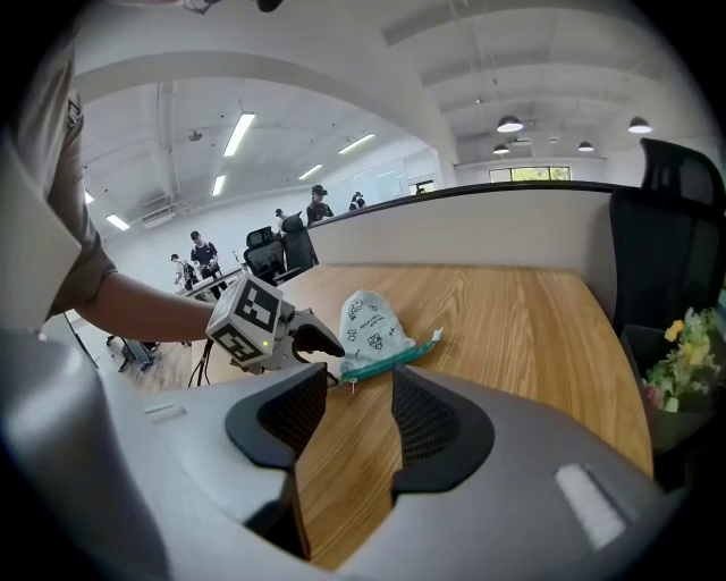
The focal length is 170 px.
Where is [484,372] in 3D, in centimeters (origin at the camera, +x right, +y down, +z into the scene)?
(18.6, 13.4, 20.7)

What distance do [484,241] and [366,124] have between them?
5048mm

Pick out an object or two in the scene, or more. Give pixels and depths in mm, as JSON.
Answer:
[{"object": "pouch", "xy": [368, 322], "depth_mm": 325}]

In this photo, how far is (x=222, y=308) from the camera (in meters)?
0.165

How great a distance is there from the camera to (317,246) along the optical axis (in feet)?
3.427

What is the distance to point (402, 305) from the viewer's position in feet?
1.426

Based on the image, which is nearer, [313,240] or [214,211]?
[313,240]

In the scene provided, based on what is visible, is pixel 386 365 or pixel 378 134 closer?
pixel 386 365

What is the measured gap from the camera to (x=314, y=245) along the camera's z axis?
105.3 cm

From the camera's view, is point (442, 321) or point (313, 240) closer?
point (442, 321)

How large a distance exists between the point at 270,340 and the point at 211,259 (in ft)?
13.090

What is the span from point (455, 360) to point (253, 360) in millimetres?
295

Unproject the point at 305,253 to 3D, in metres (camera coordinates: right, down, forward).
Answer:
(-0.508, -0.273, 1.500)

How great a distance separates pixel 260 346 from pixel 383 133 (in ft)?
18.869

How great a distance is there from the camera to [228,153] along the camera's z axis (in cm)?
208.9

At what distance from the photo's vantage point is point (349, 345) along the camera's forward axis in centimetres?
30.7

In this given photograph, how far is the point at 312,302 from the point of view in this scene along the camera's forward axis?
0.599m

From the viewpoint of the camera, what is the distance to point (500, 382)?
0.183 m
